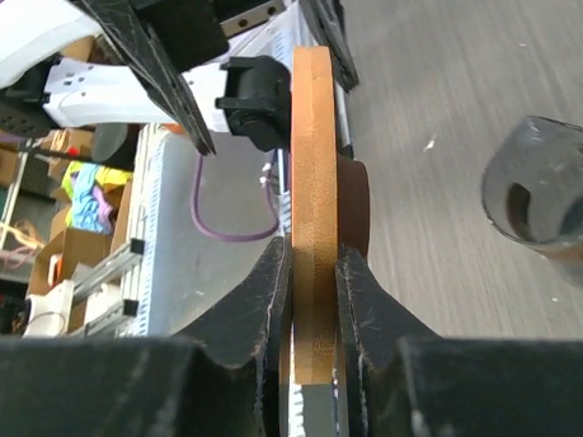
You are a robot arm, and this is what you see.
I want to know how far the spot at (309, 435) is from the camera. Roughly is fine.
51 centimeters
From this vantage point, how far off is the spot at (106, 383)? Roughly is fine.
3 centimeters
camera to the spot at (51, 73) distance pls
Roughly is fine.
54 centimeters
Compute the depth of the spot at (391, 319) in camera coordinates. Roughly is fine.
9 centimeters
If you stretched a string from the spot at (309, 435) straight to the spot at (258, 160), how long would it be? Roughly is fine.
38 centimeters
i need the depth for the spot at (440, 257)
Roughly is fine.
45 centimeters
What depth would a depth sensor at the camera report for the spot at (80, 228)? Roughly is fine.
270 centimeters
